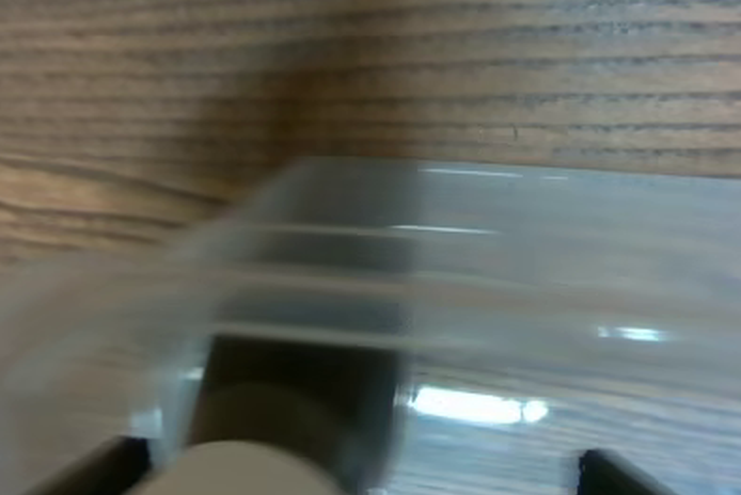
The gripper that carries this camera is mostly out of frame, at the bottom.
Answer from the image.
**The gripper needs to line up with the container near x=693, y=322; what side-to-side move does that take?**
0.088 metres to the right to line up with the container near x=693, y=322.

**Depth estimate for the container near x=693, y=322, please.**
Around 0.159 metres.

